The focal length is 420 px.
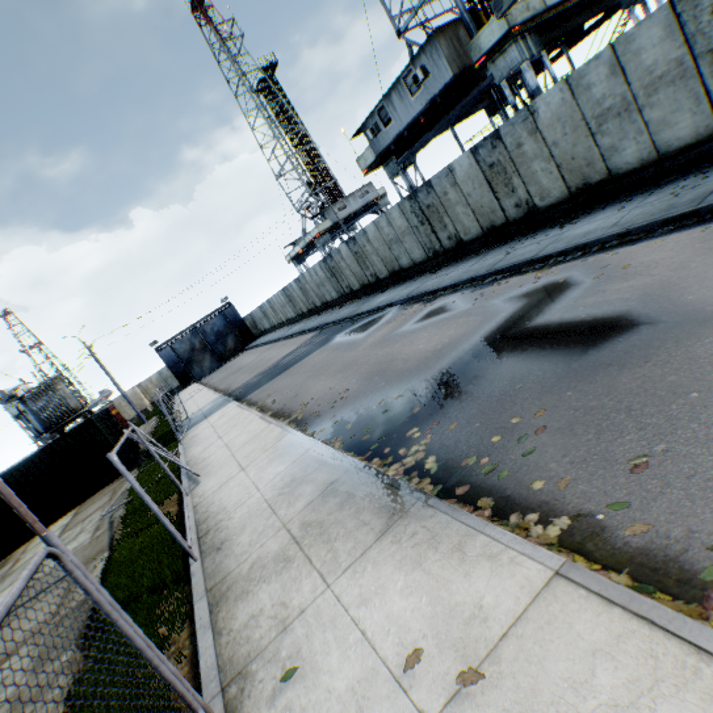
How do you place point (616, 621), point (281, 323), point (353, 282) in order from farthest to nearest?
point (281, 323) > point (353, 282) > point (616, 621)

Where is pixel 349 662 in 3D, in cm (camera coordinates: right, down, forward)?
(-6, 249, 338)

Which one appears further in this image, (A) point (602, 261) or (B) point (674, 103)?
(B) point (674, 103)

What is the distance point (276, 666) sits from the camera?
12.3 feet

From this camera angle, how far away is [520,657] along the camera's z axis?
108 inches

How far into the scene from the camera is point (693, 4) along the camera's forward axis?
8.83 metres

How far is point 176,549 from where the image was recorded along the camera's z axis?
760 centimetres

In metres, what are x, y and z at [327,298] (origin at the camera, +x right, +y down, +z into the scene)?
(-2.25, -4.29, 31.44)

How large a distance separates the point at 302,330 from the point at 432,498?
87.0 ft

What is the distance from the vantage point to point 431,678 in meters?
2.92

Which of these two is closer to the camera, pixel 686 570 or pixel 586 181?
pixel 686 570

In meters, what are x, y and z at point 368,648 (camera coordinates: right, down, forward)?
(0.09, 2.39, 3.41)

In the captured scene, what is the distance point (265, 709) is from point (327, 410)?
23.9ft

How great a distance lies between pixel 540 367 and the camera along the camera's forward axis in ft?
21.2

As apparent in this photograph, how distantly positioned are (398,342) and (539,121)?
7368mm

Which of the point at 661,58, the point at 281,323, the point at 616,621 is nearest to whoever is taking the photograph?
the point at 616,621

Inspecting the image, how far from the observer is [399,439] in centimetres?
689

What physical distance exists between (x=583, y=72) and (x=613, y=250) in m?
5.10

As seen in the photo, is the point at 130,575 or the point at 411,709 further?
the point at 130,575

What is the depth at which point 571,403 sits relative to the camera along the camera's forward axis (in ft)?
17.1

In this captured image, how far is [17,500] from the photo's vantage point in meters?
9.35

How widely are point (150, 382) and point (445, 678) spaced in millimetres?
53248

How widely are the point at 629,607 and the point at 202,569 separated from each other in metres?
5.61
